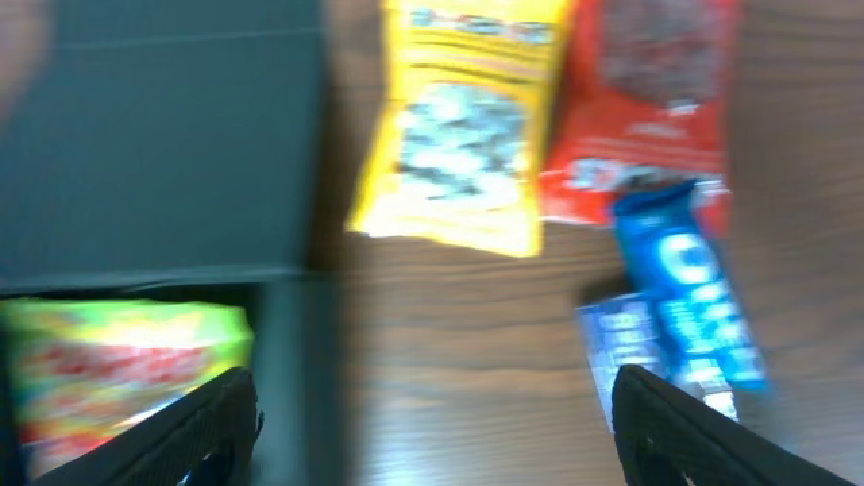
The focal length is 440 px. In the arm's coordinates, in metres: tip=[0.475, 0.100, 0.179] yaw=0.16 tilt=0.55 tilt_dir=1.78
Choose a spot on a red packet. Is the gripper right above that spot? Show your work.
Red packet: pixel (648, 95)
Where the gripper would land: (438, 329)
Gap right in the picture ≈ 0.128 m
Gap up in the picture ≈ 0.142 m
Picture right, in the arm's axes = (cos(yaw), sin(yaw)) = (cos(0.16), sin(0.16)) = (0.987, 0.159)
Picture up, in the arm's axes = (-sin(yaw), cos(yaw)) = (-0.159, 0.987)
Move = gap right × picture right + gap up × picture up = 0.128 × (0.987, 0.159) + 0.142 × (-0.159, 0.987) = (0.104, 0.161) m
Goal = tip + move = (0.475, 0.100) + (0.104, 0.161) = (0.579, 0.261) m
Length of the move = √(0.104² + 0.161²) = 0.192 m
Lined up (within 0.02 m)? 0.192 ≥ 0.02, so no
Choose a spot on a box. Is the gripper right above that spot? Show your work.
Box: pixel (164, 135)
Where the gripper would land: (438, 329)
Gap right in the picture ≈ -0.158 m
Gap up in the picture ≈ 0.114 m
Picture right, in the arm's axes = (cos(yaw), sin(yaw)) = (cos(0.16), sin(0.16)) = (0.987, 0.159)
Picture up, in the arm's axes = (-sin(yaw), cos(yaw)) = (-0.159, 0.987)
Move = gap right × picture right + gap up × picture up = -0.158 × (0.987, 0.159) + 0.114 × (-0.159, 0.987) = (-0.174, 0.087) m
Goal = tip + move = (0.475, 0.100) + (-0.174, 0.087) = (0.301, 0.187) m
Length of the move = √((-0.174)² + 0.087²) = 0.195 m
Lined up (within 0.02 m)? 0.195 ≥ 0.02, so no
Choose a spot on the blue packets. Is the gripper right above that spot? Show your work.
Blue packets: pixel (689, 297)
Where the gripper would land: (438, 329)
Gap right in the picture ≈ 0.142 m
Gap up in the picture ≈ 0.021 m
Picture right, in the arm's axes = (cos(yaw), sin(yaw)) = (cos(0.16), sin(0.16)) = (0.987, 0.159)
Picture up, in the arm's axes = (-sin(yaw), cos(yaw)) = (-0.159, 0.987)
Move = gap right × picture right + gap up × picture up = 0.142 × (0.987, 0.159) + 0.021 × (-0.159, 0.987) = (0.137, 0.043) m
Goal = tip + move = (0.475, 0.100) + (0.137, 0.043) = (0.612, 0.143) m
Length of the move = √(0.137² + 0.043²) = 0.144 m
Lined up (within 0.02 m)? 0.144 ≥ 0.02, so no
